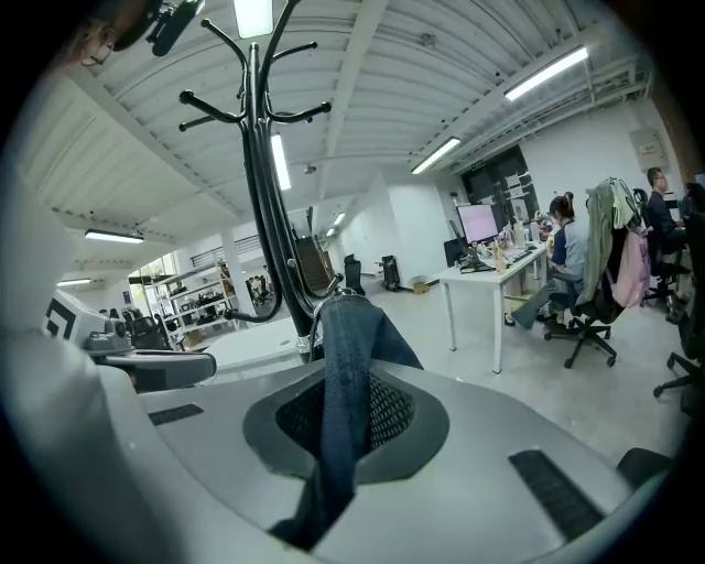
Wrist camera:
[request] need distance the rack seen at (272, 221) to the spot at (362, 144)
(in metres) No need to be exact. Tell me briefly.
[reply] The rack seen at (272, 221) and the spot at (362, 144) sit about 3.0 meters from each other.
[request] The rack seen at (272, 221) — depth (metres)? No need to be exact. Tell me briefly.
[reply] From the lens, the rack seen at (272, 221) is about 0.2 meters away.
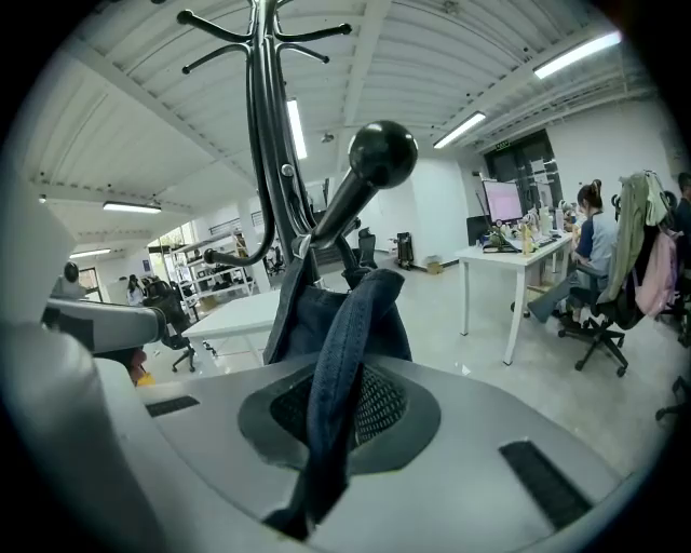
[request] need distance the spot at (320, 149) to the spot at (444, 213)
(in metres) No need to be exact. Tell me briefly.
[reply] The spot at (320, 149) and the spot at (444, 213) sit about 2.8 meters from each other.
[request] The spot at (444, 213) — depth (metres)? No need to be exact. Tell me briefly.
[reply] From the lens, the spot at (444, 213) is about 3.0 meters away.
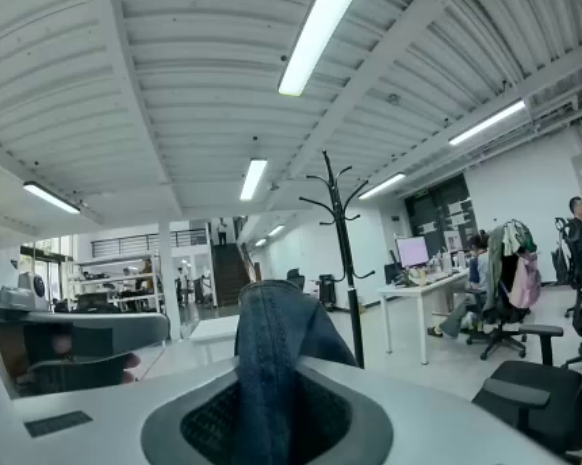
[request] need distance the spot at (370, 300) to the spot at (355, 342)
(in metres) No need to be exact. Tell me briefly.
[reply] The spot at (370, 300) and the spot at (355, 342) sit about 3.7 meters from each other.
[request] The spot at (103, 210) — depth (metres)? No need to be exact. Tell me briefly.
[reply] From the lens, the spot at (103, 210) is about 3.3 meters away.
